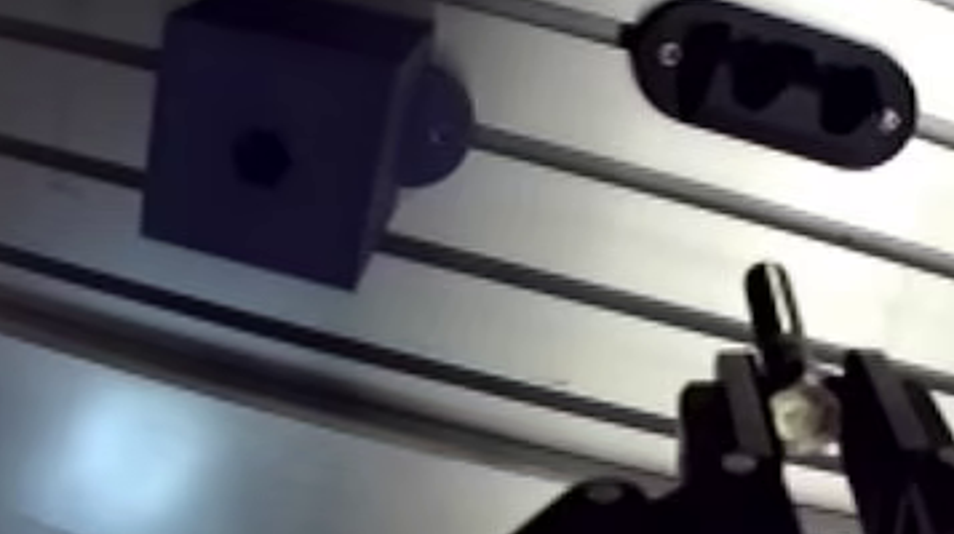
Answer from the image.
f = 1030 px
Any idea how wide the black oval holder is? Reply in plain English. Answer: Just about 1.8 inches.
Report the depth value at the block. Reply in plain English. Answer: I'd estimate 11.5 inches.
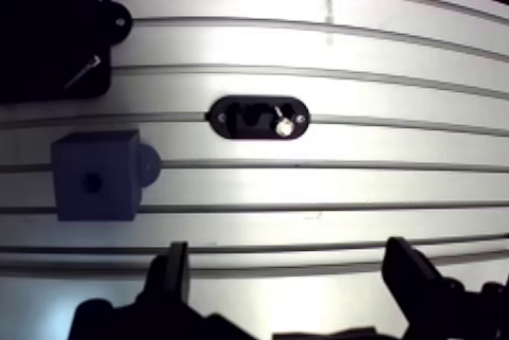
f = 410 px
Any idea how wide the small black oval holder is? Reply in plain English. Answer: Just about 1.8 inches.
Report the depth value at the bench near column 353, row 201. Reply in plain English. Answer: I'd estimate 18.0 inches.
